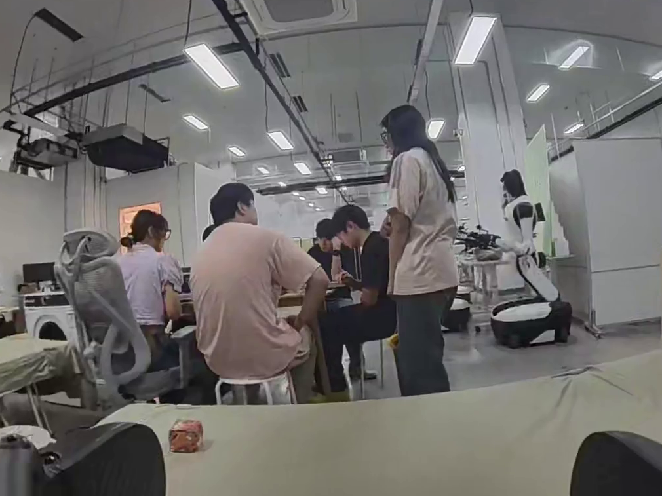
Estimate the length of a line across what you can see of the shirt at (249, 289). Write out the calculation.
True size ≈ 63.7 cm
Edge pixels: (229, 378), (264, 228)
Size in the image = √((264 − 229)² + (378 − 228)²) = 154 px
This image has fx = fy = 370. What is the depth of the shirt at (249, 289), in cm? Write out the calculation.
Depth = focal length × true size / size in the image = 370 × 63.7 / 154 = 153.0 cm
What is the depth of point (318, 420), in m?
0.966
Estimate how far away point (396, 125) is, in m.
1.508
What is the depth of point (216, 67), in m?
4.021
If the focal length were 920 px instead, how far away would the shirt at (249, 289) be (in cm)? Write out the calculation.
Depth = focal length × true size / size in the image = 920 × 63.7 / 154 = 380.5 cm
